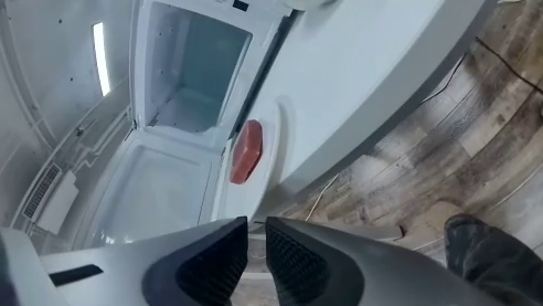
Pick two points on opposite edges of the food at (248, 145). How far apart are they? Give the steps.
True span ≈ 7.5 cm
Edge pixels: (242, 183), (253, 119)
Span in pixels = √((253 − 242)² + (183 − 119)²) = 65 px
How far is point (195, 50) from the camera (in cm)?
46.5
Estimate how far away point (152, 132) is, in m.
0.37
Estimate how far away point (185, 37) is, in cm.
42.0
